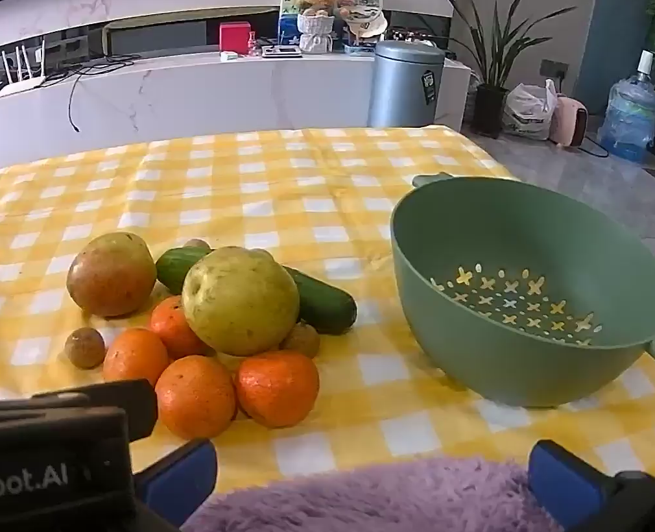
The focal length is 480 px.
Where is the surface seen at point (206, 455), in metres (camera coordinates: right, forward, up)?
(-0.034, 0.121, -0.050)

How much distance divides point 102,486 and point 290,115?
70.76 inches

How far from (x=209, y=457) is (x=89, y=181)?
0.504 m

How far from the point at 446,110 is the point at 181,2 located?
3.756 ft

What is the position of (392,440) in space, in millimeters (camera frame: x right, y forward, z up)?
(35, 252, -95)

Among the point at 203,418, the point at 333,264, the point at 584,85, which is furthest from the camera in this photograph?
the point at 584,85

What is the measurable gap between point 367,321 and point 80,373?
0.200 m

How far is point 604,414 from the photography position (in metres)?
0.266

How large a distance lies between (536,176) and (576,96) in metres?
0.895

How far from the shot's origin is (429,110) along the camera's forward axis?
1.623 m

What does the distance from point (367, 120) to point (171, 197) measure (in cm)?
143.5

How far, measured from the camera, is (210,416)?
237 millimetres

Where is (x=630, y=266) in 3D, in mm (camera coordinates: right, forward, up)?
(219, 307, 5)

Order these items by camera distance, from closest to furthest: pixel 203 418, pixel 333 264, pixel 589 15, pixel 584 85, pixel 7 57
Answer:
pixel 203 418 < pixel 333 264 < pixel 7 57 < pixel 589 15 < pixel 584 85

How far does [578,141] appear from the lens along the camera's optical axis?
196.8 cm

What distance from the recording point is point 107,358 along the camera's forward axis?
263 mm

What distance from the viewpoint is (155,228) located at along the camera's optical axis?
0.437m

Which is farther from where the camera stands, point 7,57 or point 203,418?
point 7,57

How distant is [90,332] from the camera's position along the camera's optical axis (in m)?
0.288

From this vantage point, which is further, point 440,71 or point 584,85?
point 584,85

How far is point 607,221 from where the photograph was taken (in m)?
0.328

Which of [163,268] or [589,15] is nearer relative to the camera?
[163,268]

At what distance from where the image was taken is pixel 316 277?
0.376 meters
